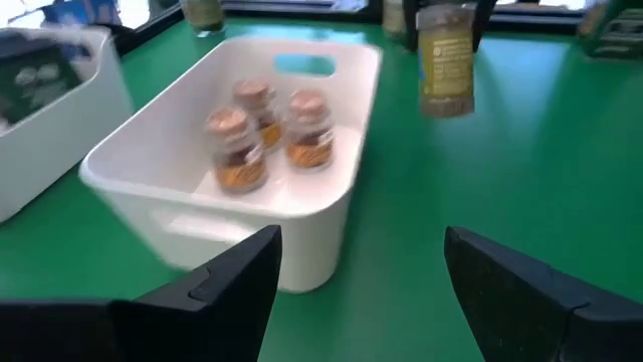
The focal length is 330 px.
Prompt: If the goal is alignment with the spice jar @ (239, 160), is the correct sideways move for the gripper right or left?
[A] left [B] right
Response: A

Prompt: If the white tray @ (146, 167) moves to the left, does it get farther from the gripper?
[A] Yes [B] No
Response: A

